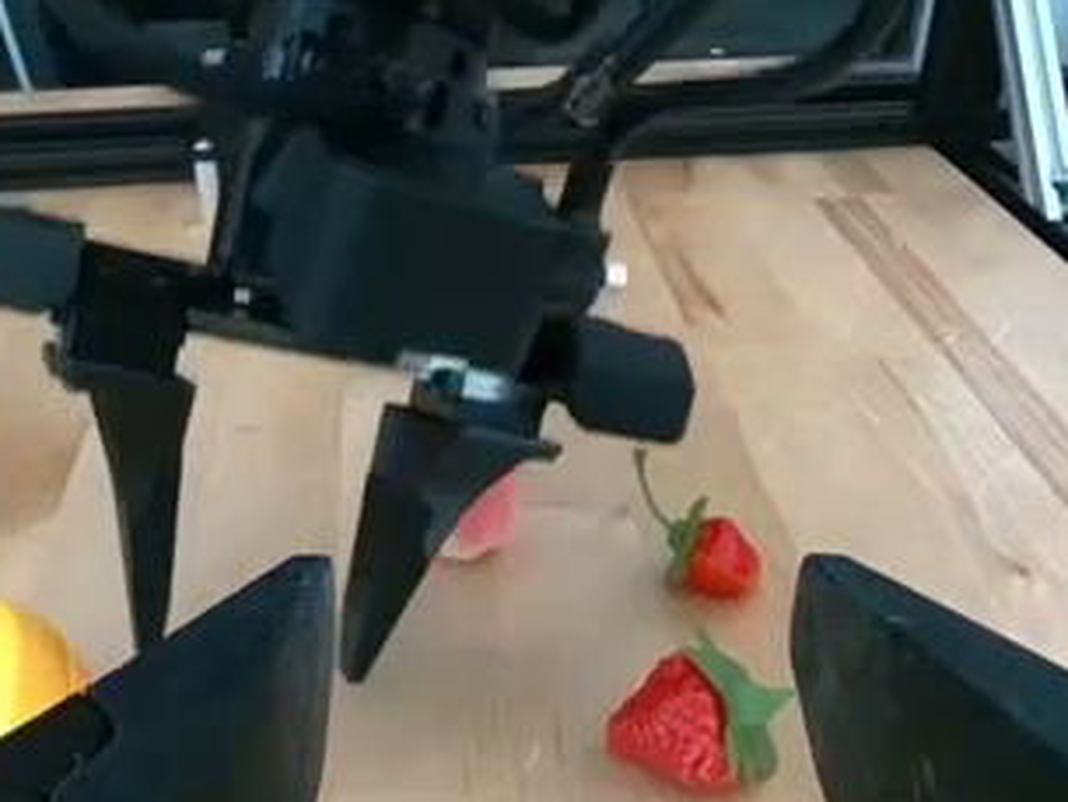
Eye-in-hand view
the strawberry @ (688,730)_width: 38 mm.
camera depth of the strawberry @ (688,730): 269 mm.
